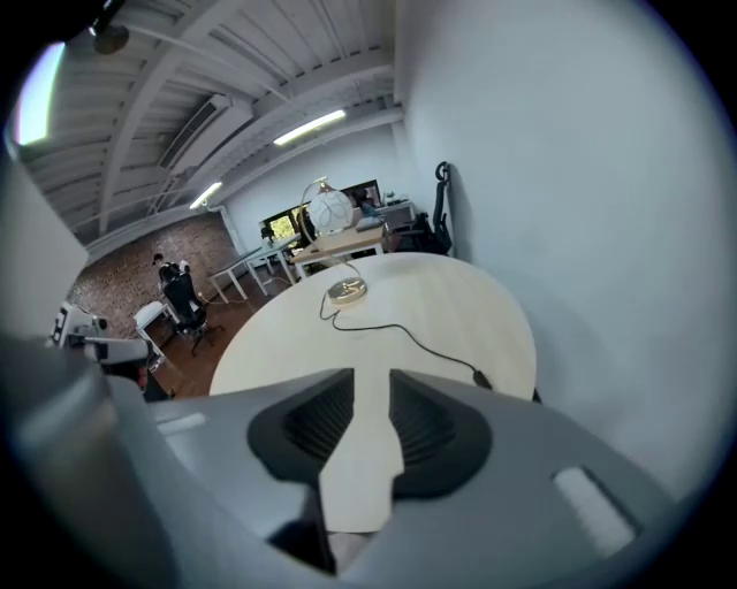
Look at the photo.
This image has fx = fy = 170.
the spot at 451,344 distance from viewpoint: 0.342m
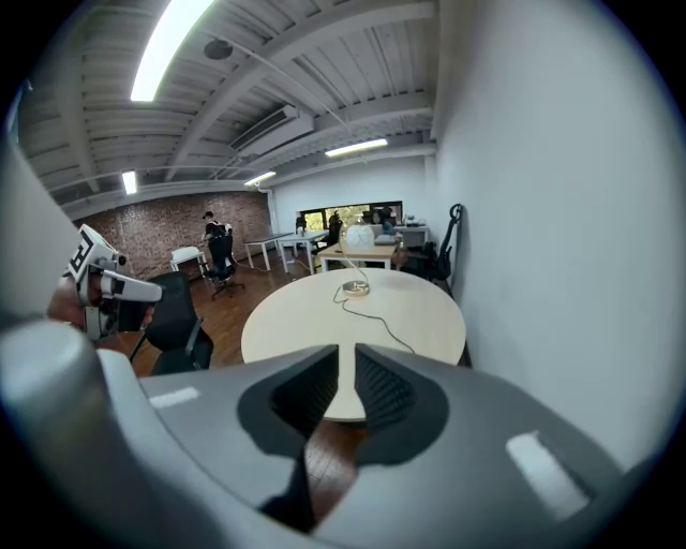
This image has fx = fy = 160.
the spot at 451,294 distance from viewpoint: 1.782m
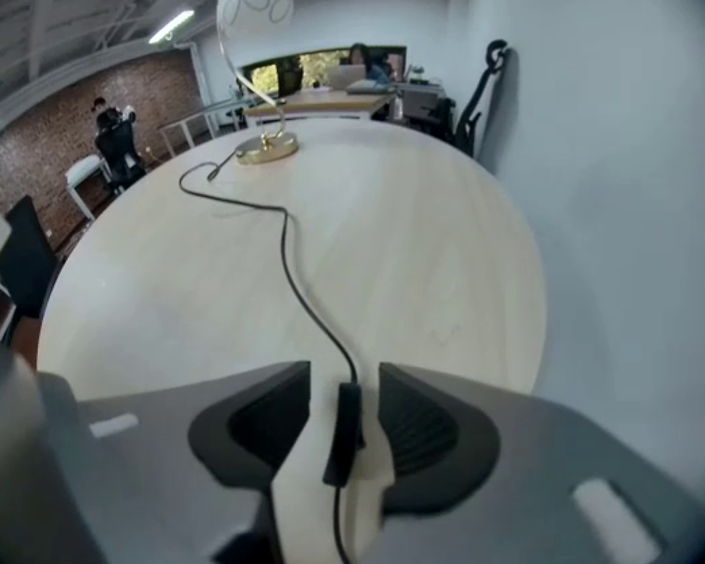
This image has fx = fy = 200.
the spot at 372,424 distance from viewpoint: 0.122m
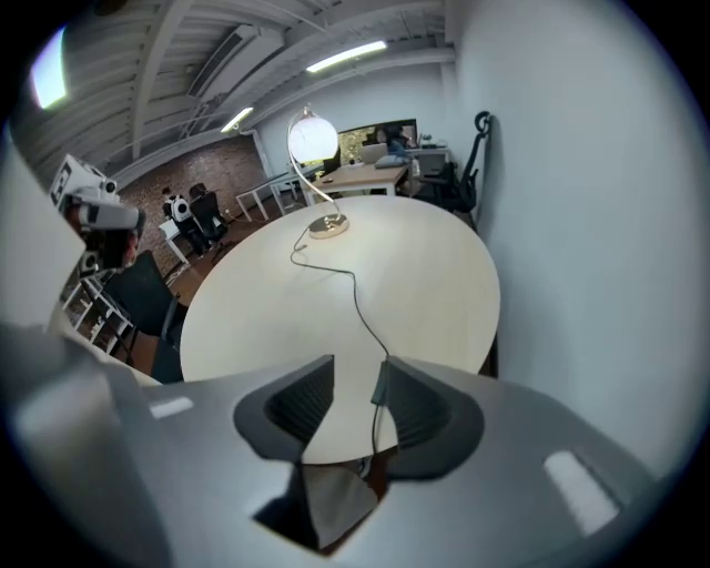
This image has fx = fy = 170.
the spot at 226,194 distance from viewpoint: 3.712m
